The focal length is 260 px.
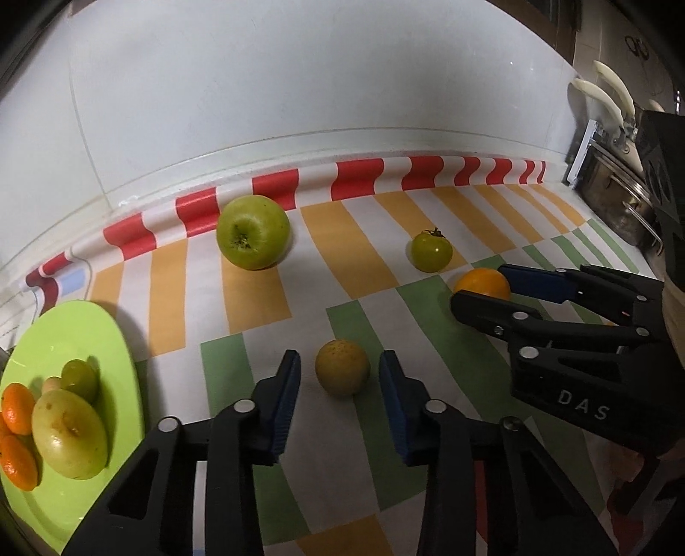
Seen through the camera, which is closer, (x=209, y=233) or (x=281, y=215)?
(x=281, y=215)

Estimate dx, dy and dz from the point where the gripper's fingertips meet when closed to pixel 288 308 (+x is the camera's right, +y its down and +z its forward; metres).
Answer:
(-0.030, -0.024, 0.025)

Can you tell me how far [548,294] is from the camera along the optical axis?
0.404ft

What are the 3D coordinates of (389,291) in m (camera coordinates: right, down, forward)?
(0.032, 0.000, 0.165)

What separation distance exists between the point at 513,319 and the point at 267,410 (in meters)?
0.103

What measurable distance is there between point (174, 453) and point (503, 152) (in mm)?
418

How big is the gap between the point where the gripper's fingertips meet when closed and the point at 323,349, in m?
0.015

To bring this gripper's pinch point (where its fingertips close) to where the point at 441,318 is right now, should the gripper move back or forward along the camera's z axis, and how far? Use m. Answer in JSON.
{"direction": "forward", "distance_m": 0.022}

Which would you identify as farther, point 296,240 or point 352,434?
point 296,240

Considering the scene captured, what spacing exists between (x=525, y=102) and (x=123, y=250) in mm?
501

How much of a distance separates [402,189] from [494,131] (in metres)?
0.172

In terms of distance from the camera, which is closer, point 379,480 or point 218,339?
point 379,480

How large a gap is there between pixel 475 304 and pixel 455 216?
13.4 centimetres

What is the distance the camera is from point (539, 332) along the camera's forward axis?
79 millimetres

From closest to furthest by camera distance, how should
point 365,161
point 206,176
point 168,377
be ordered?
point 168,377 → point 206,176 → point 365,161

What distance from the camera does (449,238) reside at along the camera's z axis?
0.669 ft

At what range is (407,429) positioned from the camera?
7.0 cm

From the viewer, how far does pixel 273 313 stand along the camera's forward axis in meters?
0.152

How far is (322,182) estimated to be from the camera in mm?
208

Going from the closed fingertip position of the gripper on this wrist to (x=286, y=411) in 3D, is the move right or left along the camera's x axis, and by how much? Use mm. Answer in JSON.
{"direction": "left", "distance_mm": 19}

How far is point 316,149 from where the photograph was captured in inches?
8.10

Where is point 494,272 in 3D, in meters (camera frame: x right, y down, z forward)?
(0.095, -0.011, 0.141)

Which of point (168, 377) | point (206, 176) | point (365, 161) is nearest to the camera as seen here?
point (168, 377)

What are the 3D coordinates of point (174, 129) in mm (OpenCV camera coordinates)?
(-127, -125, 145)

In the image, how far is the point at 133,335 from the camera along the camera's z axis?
13.5 cm

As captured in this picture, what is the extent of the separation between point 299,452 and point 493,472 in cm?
8.4

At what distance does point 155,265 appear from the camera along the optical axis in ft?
0.576
